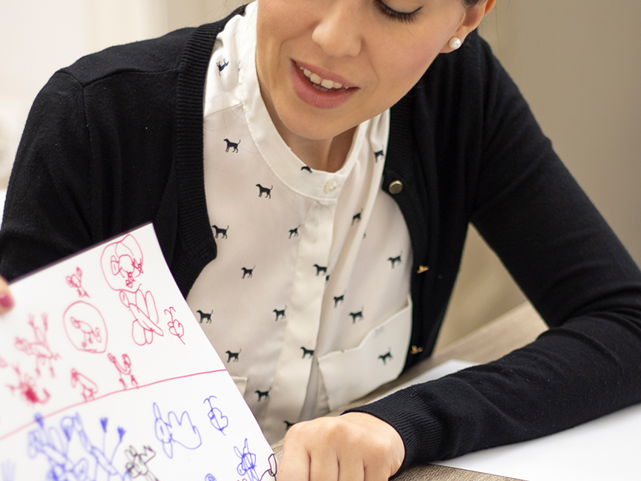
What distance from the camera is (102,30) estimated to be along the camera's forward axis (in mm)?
1907

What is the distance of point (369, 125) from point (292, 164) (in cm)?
12

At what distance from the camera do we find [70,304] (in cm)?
72

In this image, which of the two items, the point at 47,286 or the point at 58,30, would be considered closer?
the point at 47,286

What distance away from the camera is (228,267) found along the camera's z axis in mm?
1053

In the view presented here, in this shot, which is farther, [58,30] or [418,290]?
[58,30]

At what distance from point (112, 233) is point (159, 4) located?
0.98 m

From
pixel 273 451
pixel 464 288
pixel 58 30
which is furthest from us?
pixel 464 288

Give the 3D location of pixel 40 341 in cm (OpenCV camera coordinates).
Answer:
(-18, 7, 69)

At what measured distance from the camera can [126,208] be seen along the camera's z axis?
1006 millimetres

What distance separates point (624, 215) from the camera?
251cm

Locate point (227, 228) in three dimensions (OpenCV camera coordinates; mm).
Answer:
(-92, -12, 1041)

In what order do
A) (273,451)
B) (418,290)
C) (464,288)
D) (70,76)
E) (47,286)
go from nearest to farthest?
(47,286), (273,451), (70,76), (418,290), (464,288)

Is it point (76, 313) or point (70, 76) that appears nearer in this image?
point (76, 313)

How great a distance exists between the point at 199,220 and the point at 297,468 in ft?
1.04

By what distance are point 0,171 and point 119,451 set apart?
148cm

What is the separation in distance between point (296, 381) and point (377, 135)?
27 centimetres

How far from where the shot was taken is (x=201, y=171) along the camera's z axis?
1012 mm

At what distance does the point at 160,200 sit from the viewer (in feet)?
3.31

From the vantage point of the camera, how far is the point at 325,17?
2.90ft

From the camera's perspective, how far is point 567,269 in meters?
1.11

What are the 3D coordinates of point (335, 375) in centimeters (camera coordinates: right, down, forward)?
(2, 14, 111)

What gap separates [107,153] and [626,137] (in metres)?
1.74
